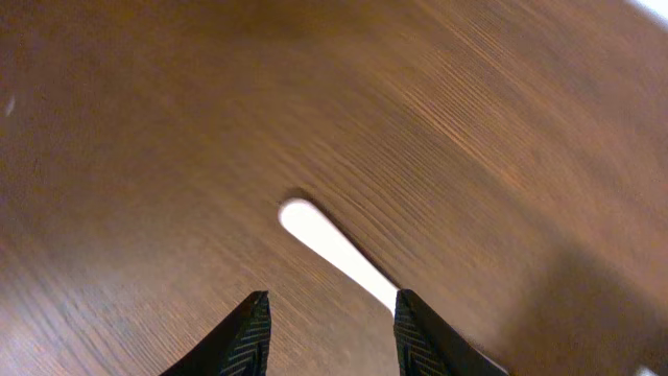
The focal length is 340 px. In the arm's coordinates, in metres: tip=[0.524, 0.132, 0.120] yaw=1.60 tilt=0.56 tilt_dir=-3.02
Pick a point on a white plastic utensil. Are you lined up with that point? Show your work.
White plastic utensil: at (303, 219)
Where the gripper would land: (344, 260)
Gap right in the image ≈ -0.027 m
Gap up in the image ≈ 0.027 m
Image right, in the arm's axes = (cos(yaw), sin(yaw)) = (cos(1.60), sin(1.60)) = (-0.029, 1.000)
Image up, in the arm's axes = (-sin(yaw), cos(yaw)) = (-1.000, -0.029)
Move = gap right × image right + gap up × image up = -0.027 × (-0.029, 1.000) + 0.027 × (-1.000, -0.029) = (-0.026, -0.028) m
New position = tip + move = (0.524, 0.132) + (-0.026, -0.028) = (0.498, 0.104) m
Distance to move = √((-0.026)² + (-0.028)²) = 0.038 m
Lined up (within 0.02 m)? 0.038 ≥ 0.02, so no
